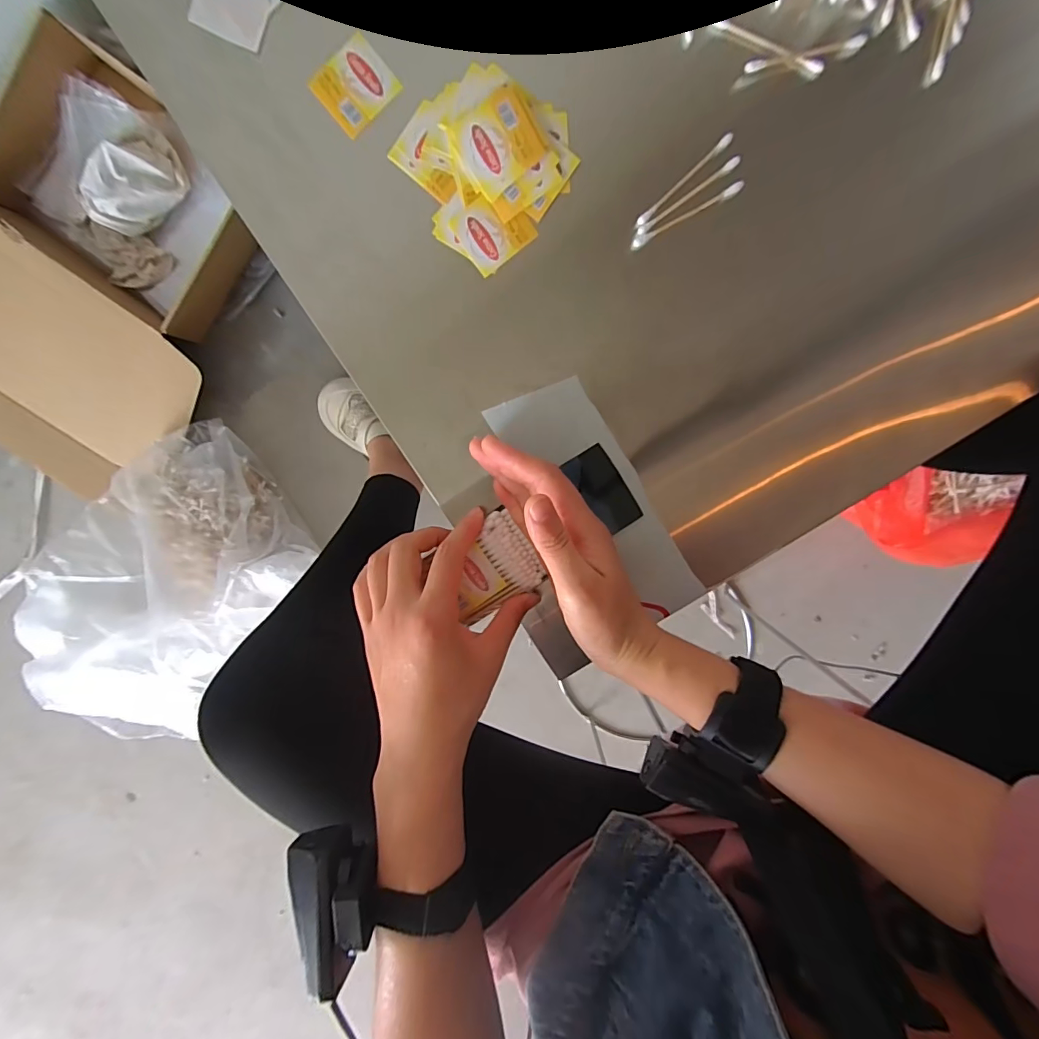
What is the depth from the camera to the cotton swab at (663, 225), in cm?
28.6
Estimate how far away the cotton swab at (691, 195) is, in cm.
28.4
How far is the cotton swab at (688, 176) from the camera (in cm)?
28.1
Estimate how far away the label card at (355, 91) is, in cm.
27.1
